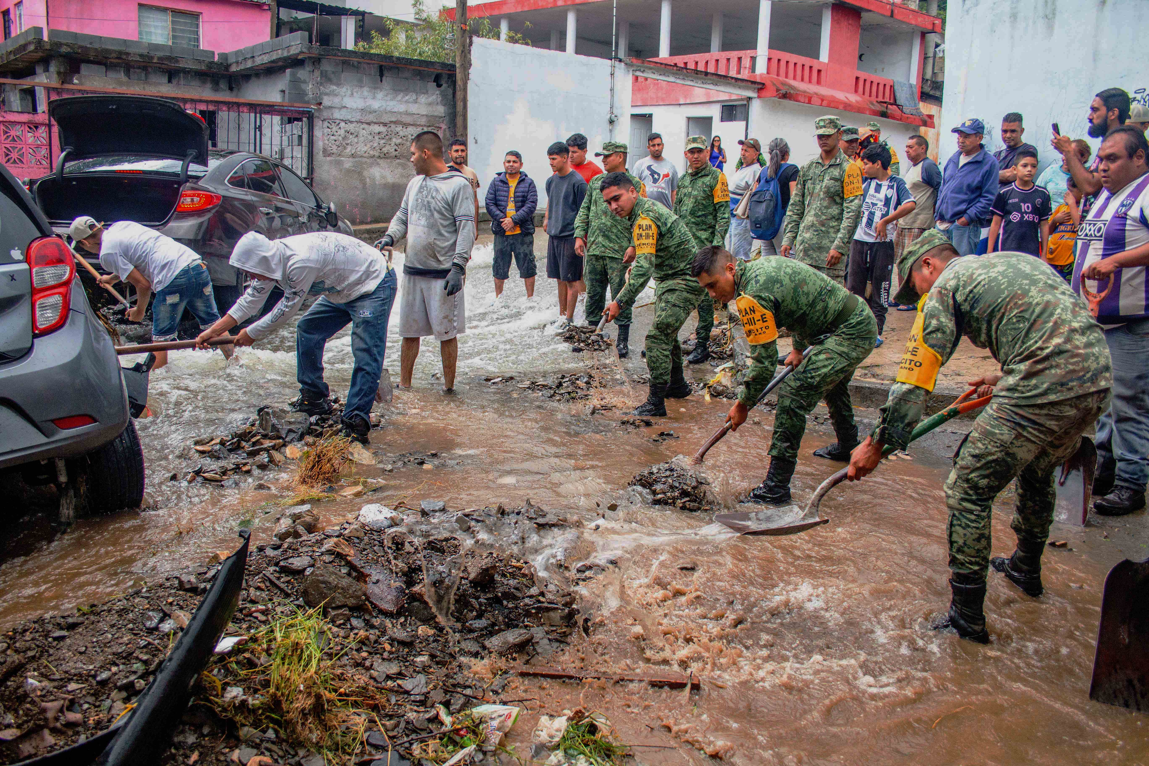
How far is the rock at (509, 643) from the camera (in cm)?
288.3
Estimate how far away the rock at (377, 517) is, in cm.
367.0
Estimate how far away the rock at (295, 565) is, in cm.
302.9
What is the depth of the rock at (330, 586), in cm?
286.9
